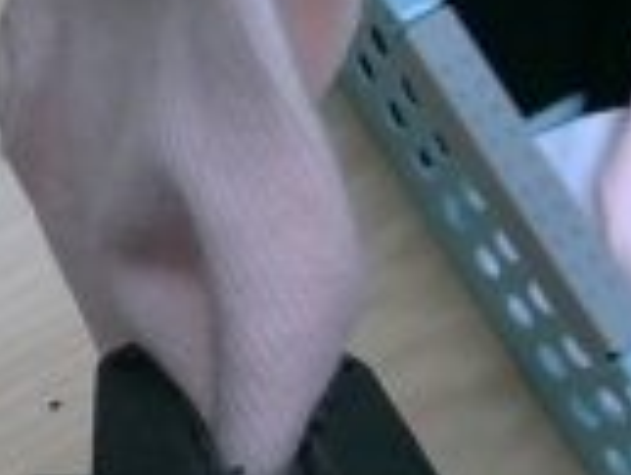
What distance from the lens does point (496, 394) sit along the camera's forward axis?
0.30 m

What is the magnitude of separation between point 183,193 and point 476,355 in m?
0.22

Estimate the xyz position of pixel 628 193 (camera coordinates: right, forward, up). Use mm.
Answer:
(81, 303, 10)

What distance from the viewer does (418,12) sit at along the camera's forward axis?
0.23m

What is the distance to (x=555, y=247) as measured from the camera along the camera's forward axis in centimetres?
22.4

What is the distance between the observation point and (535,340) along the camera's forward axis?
0.928 feet

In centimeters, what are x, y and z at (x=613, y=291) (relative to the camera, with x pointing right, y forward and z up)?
(5.7, 22.3, -1.1)

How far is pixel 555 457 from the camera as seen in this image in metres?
0.30

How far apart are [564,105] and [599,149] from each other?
19 mm

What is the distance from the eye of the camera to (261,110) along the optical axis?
0.09m

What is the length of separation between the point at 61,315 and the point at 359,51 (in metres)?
0.11

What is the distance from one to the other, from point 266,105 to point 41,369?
204 millimetres

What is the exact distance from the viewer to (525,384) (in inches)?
11.88

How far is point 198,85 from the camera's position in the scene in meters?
0.09

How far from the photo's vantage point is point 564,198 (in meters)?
0.23

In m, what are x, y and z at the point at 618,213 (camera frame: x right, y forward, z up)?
(0.078, 0.302, 0.005)
